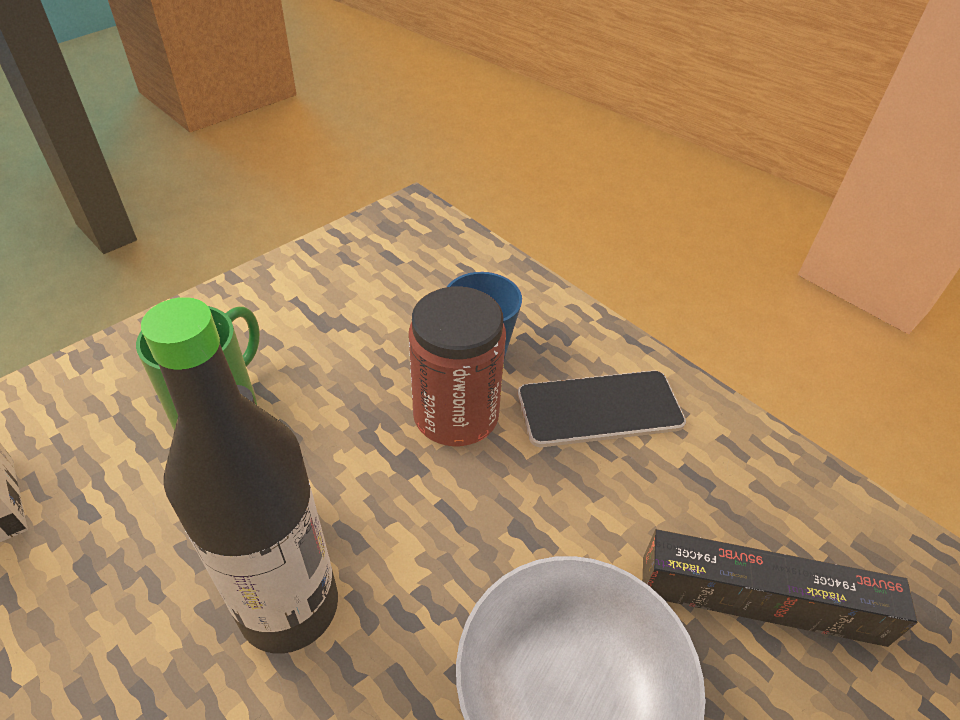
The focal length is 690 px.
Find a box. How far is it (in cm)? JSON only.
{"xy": [779, 588], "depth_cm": 50.5}
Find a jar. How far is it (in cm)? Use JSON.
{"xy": [456, 364], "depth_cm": 55.4}
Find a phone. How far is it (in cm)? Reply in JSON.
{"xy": [599, 408], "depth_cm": 66.5}
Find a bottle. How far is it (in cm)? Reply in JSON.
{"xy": [240, 488], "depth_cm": 36.5}
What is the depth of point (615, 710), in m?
0.484
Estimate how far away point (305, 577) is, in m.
0.451
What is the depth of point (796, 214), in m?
2.456
